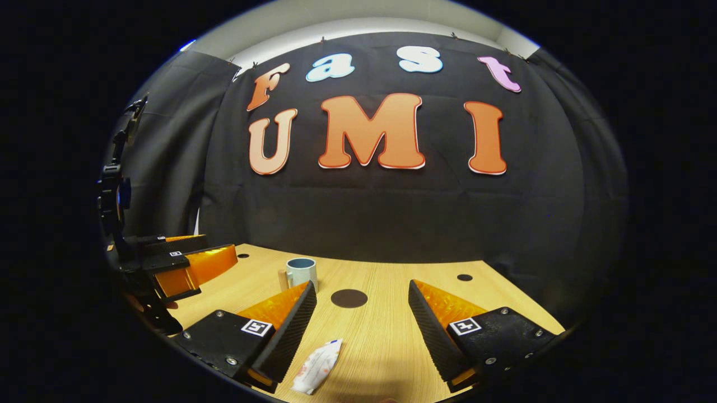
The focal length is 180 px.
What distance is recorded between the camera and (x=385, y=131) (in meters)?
0.520

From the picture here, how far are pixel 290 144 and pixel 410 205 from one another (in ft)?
1.656

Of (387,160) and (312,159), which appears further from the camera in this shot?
(312,159)

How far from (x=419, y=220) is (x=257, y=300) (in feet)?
1.778

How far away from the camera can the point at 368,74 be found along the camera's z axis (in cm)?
49.5

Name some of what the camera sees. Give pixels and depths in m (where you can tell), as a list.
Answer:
- toothpaste [317, 367]
- counter [386, 336]: 0.242 m

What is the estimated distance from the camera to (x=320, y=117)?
565mm

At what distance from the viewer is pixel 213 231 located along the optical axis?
2.205 feet

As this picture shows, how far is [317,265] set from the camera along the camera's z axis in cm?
58.6

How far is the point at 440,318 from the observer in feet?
0.263

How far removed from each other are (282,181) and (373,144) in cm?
38.1

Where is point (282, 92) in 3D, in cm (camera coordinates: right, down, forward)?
(-35.5, -58.9, 58.4)

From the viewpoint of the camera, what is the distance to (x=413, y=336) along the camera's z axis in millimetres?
233

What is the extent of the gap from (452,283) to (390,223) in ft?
0.973

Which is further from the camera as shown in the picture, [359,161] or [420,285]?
[359,161]

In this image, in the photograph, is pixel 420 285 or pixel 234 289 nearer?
pixel 420 285

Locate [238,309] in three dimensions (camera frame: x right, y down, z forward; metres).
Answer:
(-0.277, 0.263, 0.267)

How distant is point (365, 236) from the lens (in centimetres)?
61.0
